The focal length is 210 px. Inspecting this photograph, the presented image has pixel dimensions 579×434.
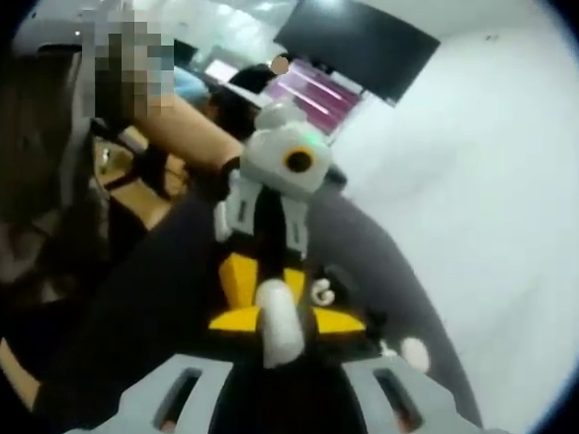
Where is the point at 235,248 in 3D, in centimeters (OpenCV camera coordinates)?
(-3.9, 2.3, 14.8)

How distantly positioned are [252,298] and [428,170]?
95.9 centimetres

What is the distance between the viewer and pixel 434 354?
26.3 cm

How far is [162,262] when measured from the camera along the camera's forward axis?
137mm

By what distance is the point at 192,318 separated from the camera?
11.9 centimetres

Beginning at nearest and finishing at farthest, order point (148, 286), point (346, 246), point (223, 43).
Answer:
point (148, 286), point (346, 246), point (223, 43)

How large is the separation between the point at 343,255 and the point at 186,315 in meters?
0.290

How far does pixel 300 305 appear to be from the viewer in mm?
193

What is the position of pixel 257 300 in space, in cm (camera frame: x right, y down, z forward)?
(-2.2, 5.7, 13.5)

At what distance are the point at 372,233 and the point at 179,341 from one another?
0.639 meters

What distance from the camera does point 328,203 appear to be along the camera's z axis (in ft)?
1.876

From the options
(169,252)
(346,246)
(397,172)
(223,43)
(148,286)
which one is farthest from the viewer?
(223,43)

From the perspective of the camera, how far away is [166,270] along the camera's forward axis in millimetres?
134

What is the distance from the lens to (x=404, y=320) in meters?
0.302

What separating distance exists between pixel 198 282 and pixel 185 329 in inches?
1.70

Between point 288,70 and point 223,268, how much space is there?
35.39 inches

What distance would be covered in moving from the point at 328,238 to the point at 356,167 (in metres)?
1.219

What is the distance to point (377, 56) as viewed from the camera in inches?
21.08

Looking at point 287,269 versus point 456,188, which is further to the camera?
point 456,188

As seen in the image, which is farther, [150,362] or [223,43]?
[223,43]

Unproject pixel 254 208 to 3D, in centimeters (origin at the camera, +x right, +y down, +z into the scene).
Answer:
(-3.1, -0.8, 18.1)

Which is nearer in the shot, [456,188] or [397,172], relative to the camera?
[456,188]

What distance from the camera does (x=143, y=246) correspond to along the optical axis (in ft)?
0.445
